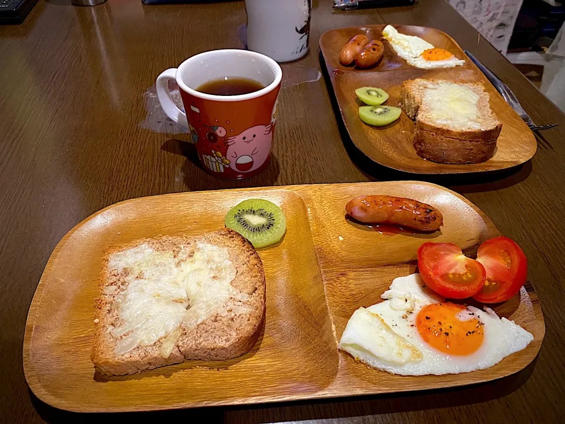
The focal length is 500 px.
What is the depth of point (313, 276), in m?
0.350
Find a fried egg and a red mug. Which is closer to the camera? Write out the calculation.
Fried egg: at (429, 334), depth ≈ 31.3 cm
Red mug: at (226, 115), depth ≈ 37.2 cm
Comparison: 31.3 < 37.2
Answer: fried egg
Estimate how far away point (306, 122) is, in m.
0.507
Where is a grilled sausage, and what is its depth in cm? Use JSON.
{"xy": [395, 212], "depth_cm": 37.2}
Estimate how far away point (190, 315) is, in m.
0.319
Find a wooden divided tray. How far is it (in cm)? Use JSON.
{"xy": [295, 301], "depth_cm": 33.9}
